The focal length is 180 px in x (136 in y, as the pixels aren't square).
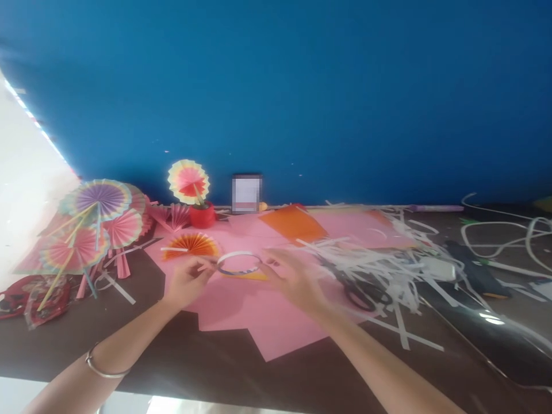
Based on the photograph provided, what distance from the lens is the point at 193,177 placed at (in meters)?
0.408

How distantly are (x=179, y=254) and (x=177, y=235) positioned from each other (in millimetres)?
73

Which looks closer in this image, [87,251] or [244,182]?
[87,251]

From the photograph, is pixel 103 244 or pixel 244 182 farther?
pixel 244 182

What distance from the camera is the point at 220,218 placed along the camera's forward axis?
1.730ft

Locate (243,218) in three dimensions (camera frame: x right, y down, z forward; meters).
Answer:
(-0.089, 0.043, 0.539)

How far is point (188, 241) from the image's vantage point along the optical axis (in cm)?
40.6

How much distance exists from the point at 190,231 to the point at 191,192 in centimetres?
14.4

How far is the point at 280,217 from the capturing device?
1.847ft

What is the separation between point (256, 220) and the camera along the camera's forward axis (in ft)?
1.766

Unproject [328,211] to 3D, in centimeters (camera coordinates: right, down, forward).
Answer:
(13.6, 1.8, 62.2)

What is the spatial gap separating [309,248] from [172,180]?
0.376 meters

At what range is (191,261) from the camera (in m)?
0.281

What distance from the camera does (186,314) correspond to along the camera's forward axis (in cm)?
28.6

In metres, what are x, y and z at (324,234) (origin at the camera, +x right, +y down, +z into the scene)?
(0.108, 0.090, 0.532)

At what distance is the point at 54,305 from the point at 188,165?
17.91 inches

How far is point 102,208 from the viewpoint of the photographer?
1.008 ft

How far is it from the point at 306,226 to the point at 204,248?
0.913 ft

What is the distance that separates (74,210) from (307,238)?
564mm

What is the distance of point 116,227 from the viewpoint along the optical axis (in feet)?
1.099
